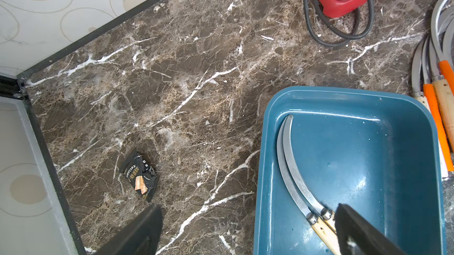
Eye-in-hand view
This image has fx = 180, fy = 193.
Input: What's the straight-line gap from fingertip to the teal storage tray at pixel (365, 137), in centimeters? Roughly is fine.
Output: 30cm.
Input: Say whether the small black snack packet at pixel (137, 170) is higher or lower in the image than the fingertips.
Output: Higher.
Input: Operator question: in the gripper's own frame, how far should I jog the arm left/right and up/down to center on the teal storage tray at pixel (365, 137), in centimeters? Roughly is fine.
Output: Right by 21cm / down by 9cm.
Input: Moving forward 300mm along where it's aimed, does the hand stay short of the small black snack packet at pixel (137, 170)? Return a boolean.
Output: False
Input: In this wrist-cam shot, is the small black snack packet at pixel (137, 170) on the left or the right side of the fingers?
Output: Left.
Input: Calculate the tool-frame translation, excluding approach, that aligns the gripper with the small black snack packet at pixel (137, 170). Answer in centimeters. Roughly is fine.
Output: Left by 19cm / down by 13cm.
